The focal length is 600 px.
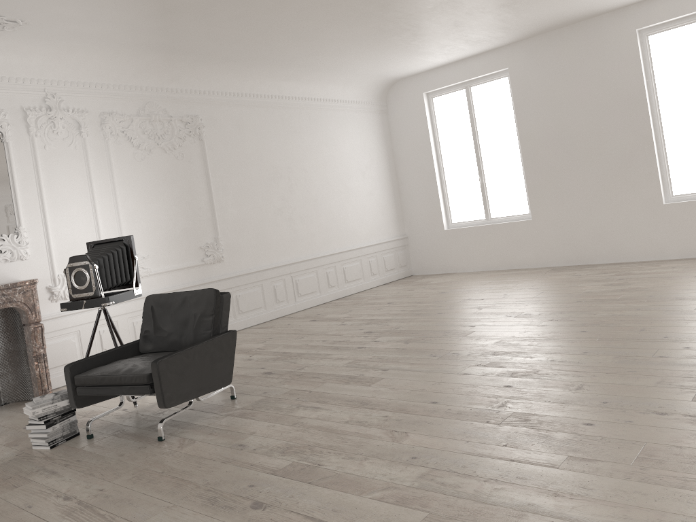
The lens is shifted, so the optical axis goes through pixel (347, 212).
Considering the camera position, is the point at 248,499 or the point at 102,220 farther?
the point at 102,220

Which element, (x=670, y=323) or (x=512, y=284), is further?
(x=512, y=284)

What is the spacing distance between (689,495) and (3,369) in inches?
247

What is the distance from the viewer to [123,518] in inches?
125

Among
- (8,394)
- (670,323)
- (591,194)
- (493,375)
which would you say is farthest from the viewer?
(591,194)

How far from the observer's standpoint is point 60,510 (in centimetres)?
339

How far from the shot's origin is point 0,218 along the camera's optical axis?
21.0 ft

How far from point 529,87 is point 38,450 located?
8623 millimetres

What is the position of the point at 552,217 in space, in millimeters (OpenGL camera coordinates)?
(3402, -82, -10007)

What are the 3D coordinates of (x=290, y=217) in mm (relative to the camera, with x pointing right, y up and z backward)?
(-919, -78, -9612)

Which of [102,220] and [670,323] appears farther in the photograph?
[102,220]

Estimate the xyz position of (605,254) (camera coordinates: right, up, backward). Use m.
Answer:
(4.08, -0.66, -9.52)

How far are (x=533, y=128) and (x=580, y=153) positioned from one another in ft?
2.89

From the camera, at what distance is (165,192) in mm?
7942

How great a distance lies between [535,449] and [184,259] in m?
5.82

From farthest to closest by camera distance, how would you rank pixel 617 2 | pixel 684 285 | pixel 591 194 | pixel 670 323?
1. pixel 591 194
2. pixel 617 2
3. pixel 684 285
4. pixel 670 323

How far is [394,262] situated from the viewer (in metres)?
11.5

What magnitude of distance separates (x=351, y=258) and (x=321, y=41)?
3932 mm

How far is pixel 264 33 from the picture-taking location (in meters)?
7.59

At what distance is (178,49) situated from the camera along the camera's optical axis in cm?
770

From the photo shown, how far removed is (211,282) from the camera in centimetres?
829

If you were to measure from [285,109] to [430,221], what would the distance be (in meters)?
3.64

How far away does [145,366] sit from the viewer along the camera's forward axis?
4.41 m
